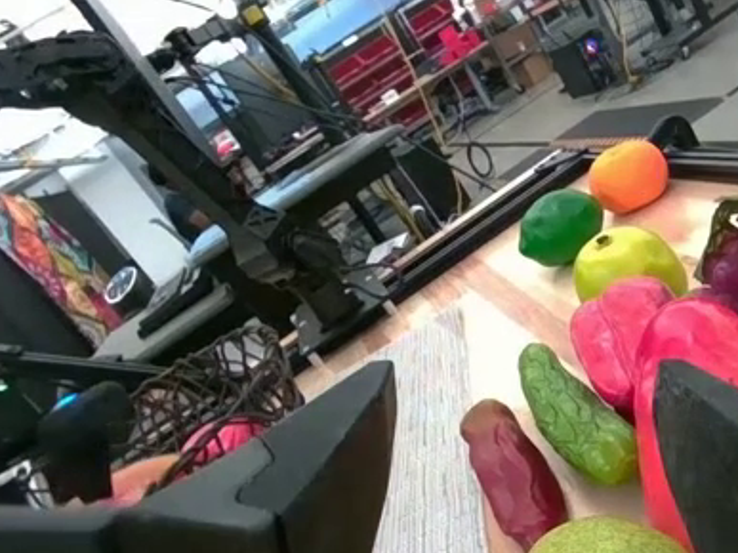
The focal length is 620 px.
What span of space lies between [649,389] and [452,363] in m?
0.31

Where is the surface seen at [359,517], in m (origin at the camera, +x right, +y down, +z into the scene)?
(-0.001, 0.033, 0.085)

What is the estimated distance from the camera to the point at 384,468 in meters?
0.10

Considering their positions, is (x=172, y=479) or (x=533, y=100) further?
(x=533, y=100)

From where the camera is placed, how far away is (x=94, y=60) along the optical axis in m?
0.62

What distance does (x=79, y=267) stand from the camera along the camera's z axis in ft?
13.11

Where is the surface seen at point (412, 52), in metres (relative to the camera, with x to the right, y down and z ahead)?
(0.354, -1.737, 4.839)

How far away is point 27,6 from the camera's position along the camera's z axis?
13.389ft

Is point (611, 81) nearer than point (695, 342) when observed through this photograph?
No

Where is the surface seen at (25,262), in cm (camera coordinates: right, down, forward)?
(-192.4, -8.0, 386.8)

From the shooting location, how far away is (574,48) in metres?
4.37

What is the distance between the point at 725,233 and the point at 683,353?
4.10 inches

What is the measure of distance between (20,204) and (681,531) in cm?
431.4

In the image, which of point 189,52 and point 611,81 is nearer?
point 189,52

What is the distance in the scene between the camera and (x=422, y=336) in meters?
0.63

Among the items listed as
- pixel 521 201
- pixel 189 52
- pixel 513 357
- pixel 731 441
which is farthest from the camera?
pixel 189 52

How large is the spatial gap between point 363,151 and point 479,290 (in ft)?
1.52

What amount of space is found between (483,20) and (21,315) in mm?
3725

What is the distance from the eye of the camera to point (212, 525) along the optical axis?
51mm

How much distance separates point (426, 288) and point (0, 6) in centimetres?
426.9

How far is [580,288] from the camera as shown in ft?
1.35

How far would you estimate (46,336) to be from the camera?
3.78 metres

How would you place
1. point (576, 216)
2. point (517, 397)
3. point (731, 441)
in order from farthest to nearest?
point (576, 216), point (517, 397), point (731, 441)
